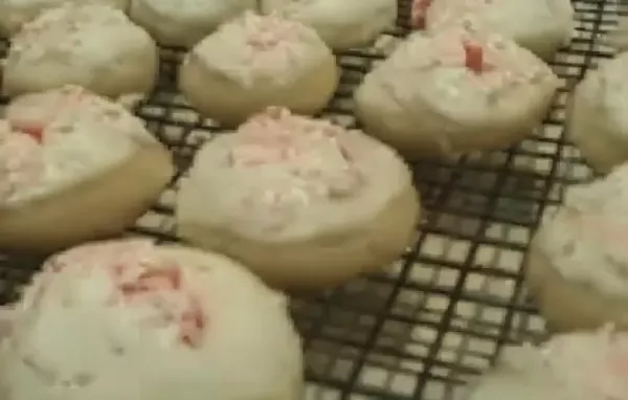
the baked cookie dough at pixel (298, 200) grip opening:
2.3 in
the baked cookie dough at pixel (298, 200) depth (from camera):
14.9 in
